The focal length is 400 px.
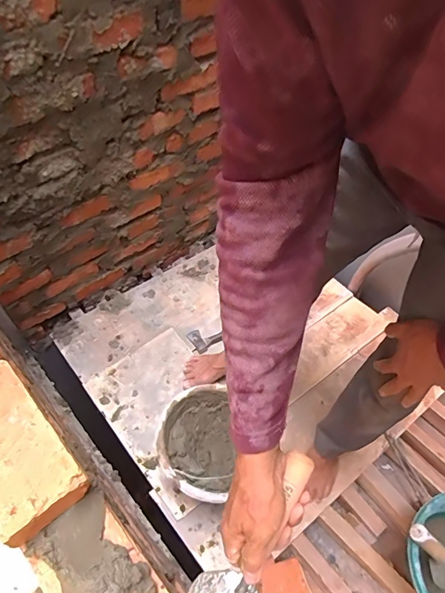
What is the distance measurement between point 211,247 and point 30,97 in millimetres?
772

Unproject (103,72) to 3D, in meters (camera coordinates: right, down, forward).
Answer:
(-0.238, -0.441, 0.855)

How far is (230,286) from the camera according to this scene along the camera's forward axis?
0.35 meters

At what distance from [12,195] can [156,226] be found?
1.518 ft

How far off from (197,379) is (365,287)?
63.0 centimetres

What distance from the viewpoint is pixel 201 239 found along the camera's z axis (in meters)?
1.46

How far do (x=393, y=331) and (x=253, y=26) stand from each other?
475 millimetres

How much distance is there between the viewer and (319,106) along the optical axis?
0.26 meters

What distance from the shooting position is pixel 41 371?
114.2 cm

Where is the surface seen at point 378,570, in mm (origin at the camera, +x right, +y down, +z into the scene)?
(353, 618, 841)

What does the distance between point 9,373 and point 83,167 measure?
60.4 centimetres

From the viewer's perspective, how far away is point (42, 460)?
0.42 m

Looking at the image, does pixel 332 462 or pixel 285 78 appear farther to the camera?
pixel 332 462

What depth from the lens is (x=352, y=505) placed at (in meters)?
0.96

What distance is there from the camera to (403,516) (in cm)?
93.7

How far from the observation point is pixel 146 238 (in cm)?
125.5

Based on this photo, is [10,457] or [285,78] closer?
[285,78]

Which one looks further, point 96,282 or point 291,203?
point 96,282

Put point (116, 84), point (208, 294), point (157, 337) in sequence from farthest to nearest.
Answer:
point (208, 294), point (157, 337), point (116, 84)

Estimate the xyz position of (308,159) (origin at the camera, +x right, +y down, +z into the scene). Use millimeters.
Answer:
(60, -94, 294)

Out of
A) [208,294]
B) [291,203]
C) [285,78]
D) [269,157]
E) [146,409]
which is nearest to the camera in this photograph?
[285,78]

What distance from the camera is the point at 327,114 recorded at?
26.7 centimetres

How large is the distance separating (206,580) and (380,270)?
1027mm
